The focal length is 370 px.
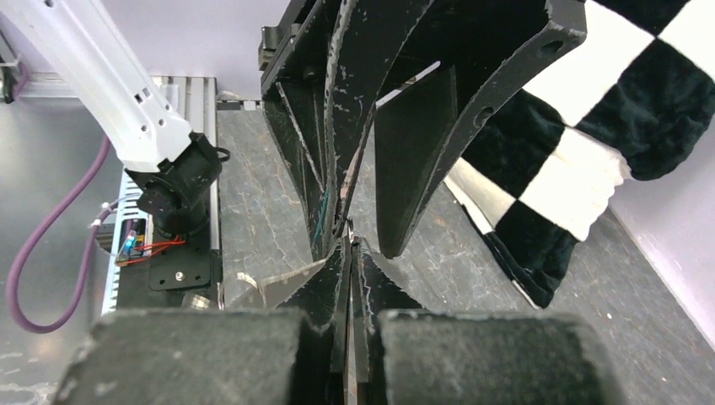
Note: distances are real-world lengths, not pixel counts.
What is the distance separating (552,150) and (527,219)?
103 mm

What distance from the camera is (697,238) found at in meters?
0.589

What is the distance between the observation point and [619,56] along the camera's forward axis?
455 millimetres

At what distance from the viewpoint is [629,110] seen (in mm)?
464

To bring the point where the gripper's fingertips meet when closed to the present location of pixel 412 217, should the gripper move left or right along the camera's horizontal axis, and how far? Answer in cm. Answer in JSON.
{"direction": "right", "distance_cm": 2.7}

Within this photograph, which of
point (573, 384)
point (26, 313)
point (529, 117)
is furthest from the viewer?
point (529, 117)

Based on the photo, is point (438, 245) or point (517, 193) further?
point (438, 245)

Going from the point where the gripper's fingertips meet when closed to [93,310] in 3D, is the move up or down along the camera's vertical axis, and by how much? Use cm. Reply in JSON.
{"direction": "down", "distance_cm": 10.4}

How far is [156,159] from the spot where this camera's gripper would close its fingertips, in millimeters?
284

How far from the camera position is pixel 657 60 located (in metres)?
0.441

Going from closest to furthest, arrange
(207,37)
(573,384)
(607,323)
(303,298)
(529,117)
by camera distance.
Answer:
(573,384) < (303,298) < (529,117) < (607,323) < (207,37)

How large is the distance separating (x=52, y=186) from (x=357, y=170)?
535 mm

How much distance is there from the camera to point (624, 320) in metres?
0.550

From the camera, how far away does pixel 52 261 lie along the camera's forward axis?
42.9 cm

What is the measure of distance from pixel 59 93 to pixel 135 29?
0.158 meters

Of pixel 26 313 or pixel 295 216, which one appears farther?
pixel 295 216

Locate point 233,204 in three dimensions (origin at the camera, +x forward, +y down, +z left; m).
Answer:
(0.528, 0.001, 0.178)

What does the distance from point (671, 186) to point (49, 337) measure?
2.993ft

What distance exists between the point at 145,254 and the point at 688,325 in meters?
0.807

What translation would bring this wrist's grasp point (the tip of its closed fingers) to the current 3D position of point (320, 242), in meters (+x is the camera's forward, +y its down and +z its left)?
(0.004, 0.000, 0.013)

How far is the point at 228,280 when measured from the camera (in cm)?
46.3

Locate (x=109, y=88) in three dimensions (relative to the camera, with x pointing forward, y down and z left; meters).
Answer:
(0.310, -0.099, 0.212)

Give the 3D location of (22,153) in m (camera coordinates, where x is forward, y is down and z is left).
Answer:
(0.503, -0.070, 0.464)

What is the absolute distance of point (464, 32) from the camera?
123 millimetres

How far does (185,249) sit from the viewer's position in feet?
1.520

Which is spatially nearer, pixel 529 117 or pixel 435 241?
pixel 529 117

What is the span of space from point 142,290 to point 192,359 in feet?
1.552
